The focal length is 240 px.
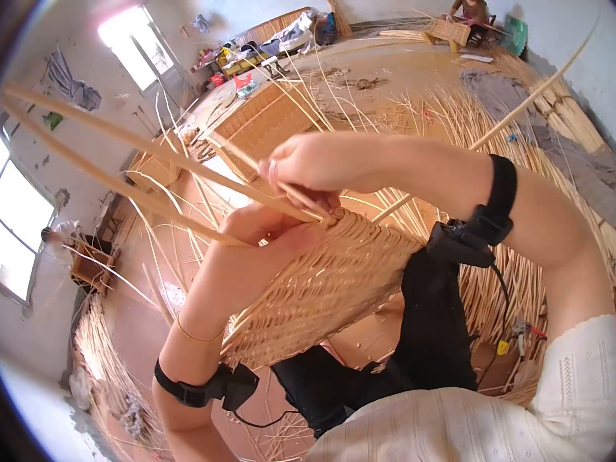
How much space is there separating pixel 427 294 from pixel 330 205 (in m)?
0.340

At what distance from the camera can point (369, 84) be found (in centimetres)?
181.9

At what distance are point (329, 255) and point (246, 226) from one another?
0.328 ft

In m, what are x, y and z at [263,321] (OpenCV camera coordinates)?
(-0.053, 0.105, 0.259)

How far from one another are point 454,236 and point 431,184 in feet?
0.204

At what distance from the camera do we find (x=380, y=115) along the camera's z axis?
4.965ft

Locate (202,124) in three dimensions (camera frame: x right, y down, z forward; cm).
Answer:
(-153.4, -149.4, 287.6)

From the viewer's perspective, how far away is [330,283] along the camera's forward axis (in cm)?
30.2

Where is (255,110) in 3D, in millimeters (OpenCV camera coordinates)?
(-446, -962, 1689)

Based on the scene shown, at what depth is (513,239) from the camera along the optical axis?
0.137 meters

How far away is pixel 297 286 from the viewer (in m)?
0.248

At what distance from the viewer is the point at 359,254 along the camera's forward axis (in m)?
0.285

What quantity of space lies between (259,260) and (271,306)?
10.6 cm

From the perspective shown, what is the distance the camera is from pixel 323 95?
6.513 ft

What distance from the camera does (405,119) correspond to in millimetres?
1410

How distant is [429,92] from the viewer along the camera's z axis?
1509mm
